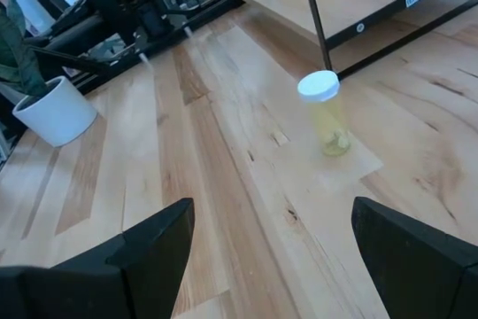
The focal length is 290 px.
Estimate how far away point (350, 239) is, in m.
0.175
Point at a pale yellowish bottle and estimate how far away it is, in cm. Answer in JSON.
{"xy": [319, 84], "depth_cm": 18.6}
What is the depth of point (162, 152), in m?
0.331
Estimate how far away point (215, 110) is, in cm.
34.6
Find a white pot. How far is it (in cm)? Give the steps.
Position in the image: (60, 115)
Endpoints: (35, 131), (78, 92)
Span in pixels = √((78 − 35)² + (131 − 92)²) = 58 px
Physical span ≈ 9.0 cm
Distance from the camera = focal length × physical span / span in pixels = 290 × 9.0 / 58 = 45.0 cm
